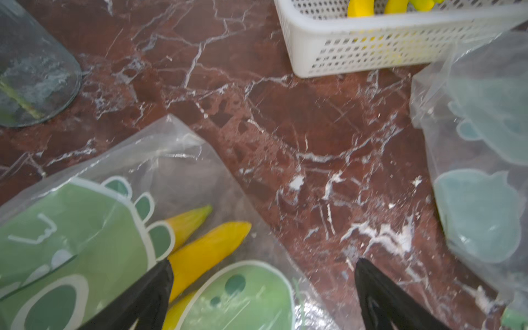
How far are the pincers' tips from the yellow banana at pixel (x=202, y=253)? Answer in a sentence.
Right now, the yellow banana at pixel (x=202, y=253) is 0.099 meters from the gripper tips.
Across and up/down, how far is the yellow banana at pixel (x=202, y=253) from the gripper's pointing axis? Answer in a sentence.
The sideways and vertical offset from the gripper's axis to the yellow banana at pixel (x=202, y=253) is 0.056 meters to the left and 0.059 meters down.
